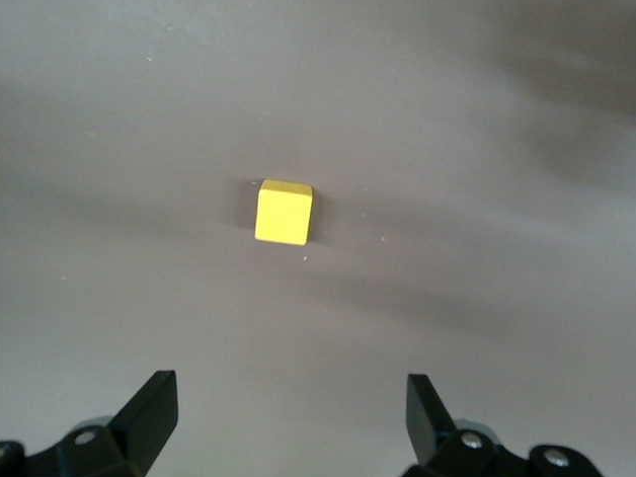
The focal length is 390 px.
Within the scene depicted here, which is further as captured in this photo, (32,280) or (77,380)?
(77,380)

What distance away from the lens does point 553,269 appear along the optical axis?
444 mm

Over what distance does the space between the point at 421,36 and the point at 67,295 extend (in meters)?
0.469

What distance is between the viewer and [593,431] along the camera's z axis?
20.65 inches

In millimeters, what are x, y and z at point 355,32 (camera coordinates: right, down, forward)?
(35, -191, 362)

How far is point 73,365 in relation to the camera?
482mm

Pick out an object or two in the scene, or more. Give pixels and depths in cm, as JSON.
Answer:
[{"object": "block", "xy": [284, 213], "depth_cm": 36.7}]

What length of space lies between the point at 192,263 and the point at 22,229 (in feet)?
0.606

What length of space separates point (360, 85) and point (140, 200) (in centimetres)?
25.4

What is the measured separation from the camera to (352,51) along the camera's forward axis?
36.7 cm

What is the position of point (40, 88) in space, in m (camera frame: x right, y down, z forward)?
(-0.267, -0.144, 0.376)

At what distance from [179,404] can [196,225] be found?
0.247 meters

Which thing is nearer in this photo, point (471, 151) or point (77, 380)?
point (471, 151)

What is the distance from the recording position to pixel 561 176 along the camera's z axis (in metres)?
0.408

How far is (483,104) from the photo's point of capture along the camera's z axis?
38.4 cm

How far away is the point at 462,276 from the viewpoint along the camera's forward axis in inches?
17.56

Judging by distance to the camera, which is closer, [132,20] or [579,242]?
[132,20]

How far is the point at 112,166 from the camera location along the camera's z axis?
1.317ft
